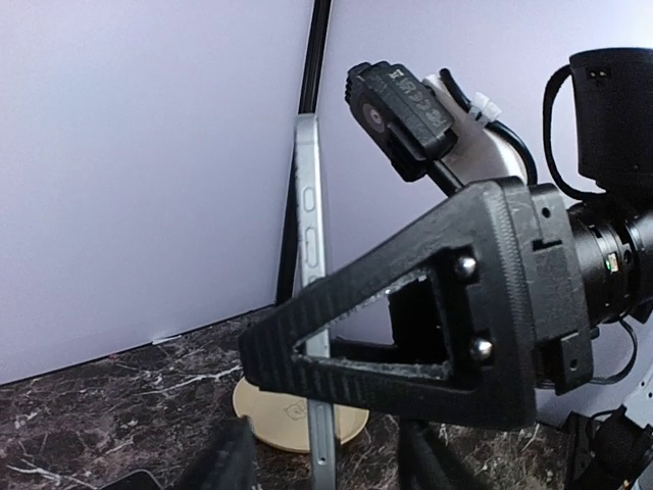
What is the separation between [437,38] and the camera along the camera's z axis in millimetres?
586

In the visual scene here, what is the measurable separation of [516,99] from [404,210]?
0.31 meters

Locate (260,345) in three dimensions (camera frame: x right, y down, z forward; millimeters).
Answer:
(-17, 29, 98)

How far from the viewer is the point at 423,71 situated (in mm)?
616

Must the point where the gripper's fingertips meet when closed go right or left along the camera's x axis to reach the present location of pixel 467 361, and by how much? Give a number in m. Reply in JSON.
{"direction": "right", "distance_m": 0.037}

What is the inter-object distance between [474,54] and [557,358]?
65.1cm

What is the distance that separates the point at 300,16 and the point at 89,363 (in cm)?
85.2

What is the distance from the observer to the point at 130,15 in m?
0.42

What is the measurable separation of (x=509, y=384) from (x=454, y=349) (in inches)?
0.72

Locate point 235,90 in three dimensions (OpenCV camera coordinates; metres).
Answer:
(-0.166, -0.311, 0.640)

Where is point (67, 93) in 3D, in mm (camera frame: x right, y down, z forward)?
(-373, -228, 394)

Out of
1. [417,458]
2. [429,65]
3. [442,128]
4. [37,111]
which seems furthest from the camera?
[429,65]

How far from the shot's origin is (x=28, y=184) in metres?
0.38

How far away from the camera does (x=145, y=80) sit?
1.602 feet

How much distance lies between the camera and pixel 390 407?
0.281 feet

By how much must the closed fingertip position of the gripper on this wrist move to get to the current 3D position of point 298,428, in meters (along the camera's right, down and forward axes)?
(-0.030, 0.201, 0.355)

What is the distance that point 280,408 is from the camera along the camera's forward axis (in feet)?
1.58

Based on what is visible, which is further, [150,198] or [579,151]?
[150,198]

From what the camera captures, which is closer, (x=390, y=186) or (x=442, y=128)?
(x=442, y=128)

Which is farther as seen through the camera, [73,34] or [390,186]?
[390,186]

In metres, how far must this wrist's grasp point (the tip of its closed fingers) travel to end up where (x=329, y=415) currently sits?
0.006

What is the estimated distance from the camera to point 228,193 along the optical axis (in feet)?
2.29

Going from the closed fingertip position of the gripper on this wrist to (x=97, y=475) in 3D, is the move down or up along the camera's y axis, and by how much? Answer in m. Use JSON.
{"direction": "down", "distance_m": 0.214}

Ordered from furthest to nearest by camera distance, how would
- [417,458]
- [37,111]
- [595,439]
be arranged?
[595,439], [37,111], [417,458]

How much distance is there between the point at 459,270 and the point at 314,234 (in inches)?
1.61

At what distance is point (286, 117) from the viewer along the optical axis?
770 mm

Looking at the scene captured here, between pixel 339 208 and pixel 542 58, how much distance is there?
534 millimetres
